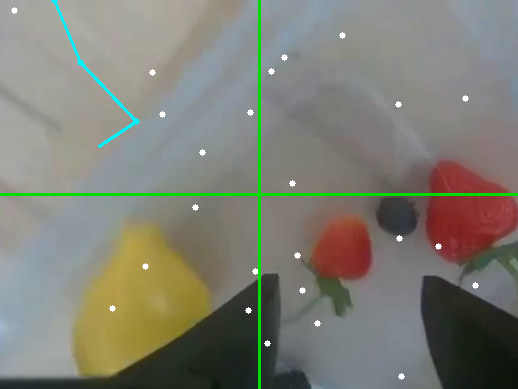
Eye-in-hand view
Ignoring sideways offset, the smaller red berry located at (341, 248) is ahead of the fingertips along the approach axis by 4.3 centimeters.
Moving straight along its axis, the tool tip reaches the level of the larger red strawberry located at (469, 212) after 2.8 centimeters.
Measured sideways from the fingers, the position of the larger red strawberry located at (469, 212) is 3.7 centimeters right.
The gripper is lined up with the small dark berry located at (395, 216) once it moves 1.8 centimeters right and 0.4 centimeters up.
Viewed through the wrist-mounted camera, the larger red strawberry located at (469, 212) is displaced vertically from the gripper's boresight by 1.3 centimeters up.
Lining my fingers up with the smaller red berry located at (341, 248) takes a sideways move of 0.3 centimeters left.
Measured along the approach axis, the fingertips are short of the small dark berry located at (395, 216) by 4.8 centimeters.
